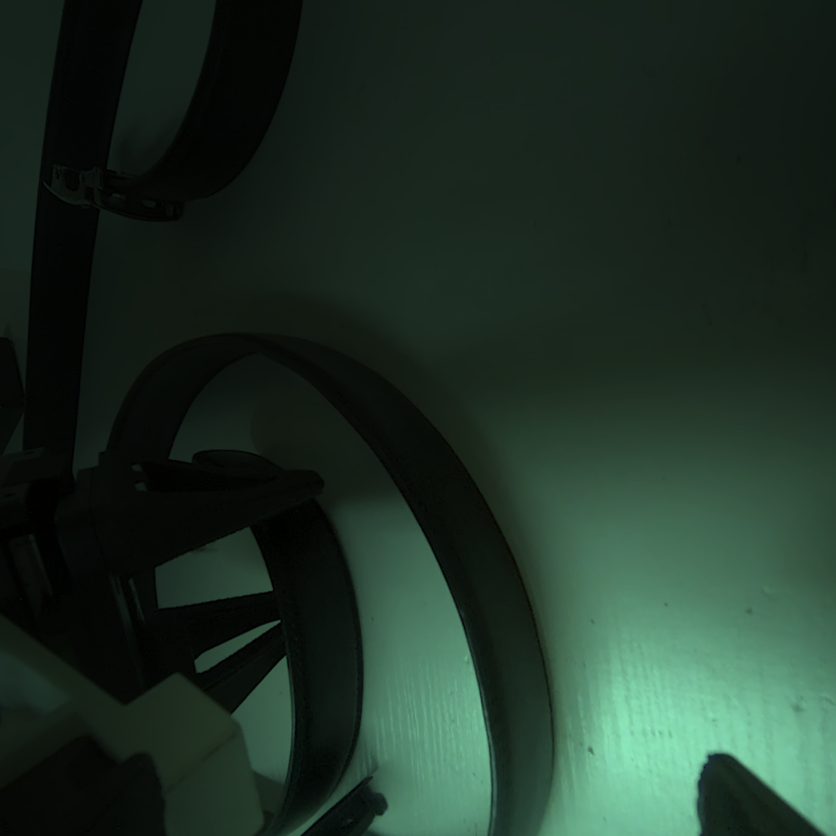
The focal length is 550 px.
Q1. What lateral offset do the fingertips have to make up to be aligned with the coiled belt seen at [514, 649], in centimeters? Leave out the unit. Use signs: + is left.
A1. -2.8

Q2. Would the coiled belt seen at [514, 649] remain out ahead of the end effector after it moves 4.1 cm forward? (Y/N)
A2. Y

